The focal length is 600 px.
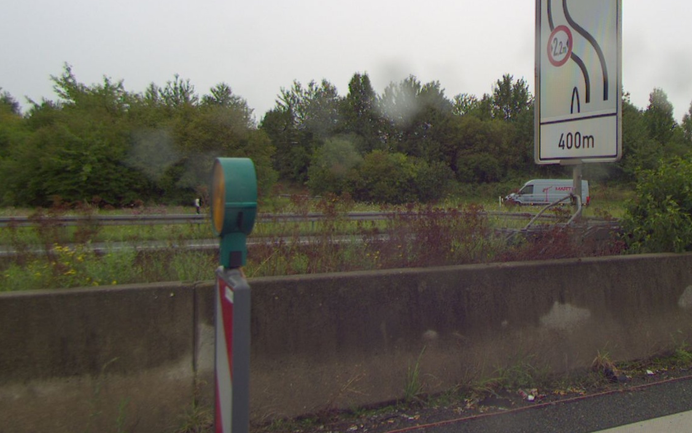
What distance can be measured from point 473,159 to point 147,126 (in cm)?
3324

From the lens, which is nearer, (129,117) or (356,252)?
(356,252)

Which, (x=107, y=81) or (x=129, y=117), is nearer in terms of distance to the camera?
(x=129, y=117)

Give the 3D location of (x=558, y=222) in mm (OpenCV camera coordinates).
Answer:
(9398, 298, 25946)

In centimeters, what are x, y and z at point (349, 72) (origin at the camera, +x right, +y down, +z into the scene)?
(40, -1516, 6590)

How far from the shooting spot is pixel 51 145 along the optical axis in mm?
31014

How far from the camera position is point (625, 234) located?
5.50 m

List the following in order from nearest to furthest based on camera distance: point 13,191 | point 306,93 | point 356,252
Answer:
point 356,252 < point 13,191 < point 306,93

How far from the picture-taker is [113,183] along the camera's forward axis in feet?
106

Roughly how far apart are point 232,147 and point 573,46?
98.7 ft

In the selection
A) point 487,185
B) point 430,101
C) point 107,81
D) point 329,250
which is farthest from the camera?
point 430,101

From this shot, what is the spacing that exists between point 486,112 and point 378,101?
12012mm

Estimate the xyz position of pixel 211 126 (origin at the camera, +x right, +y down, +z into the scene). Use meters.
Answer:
(-7.30, -4.82, 34.13)

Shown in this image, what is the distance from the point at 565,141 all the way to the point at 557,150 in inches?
5.9

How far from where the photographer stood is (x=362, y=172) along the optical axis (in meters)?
40.1

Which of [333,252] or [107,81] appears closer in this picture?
[333,252]

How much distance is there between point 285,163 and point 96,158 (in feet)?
112

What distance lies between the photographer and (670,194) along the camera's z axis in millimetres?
5706

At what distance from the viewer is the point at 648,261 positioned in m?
4.90

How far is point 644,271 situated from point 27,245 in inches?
189

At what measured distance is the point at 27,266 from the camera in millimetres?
4770

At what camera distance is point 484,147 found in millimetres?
59907

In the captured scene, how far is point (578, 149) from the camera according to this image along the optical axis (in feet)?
18.7
